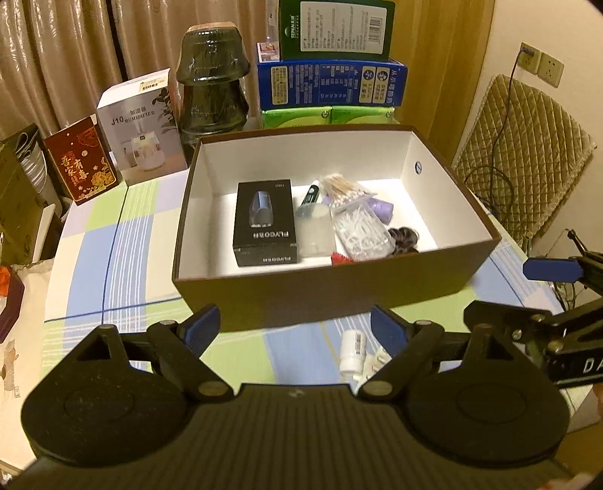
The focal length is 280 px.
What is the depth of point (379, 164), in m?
0.46
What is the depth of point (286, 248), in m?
0.35
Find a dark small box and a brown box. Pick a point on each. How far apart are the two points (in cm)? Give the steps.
Dark small box: at (264, 223), depth ≈ 36.0 cm
Brown box: at (390, 159), depth ≈ 45.1 cm
Offset across the image ≈ 23.5 cm
Depth offset = 45.1 − 36.0 = 9.1 cm
Total distance = √(offset across the image² + depth offset²) = √(23.5² + 9.1²) = 25.2 cm
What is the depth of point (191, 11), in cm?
93.7
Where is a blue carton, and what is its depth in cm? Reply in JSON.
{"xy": [294, 82], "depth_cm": 43.8}
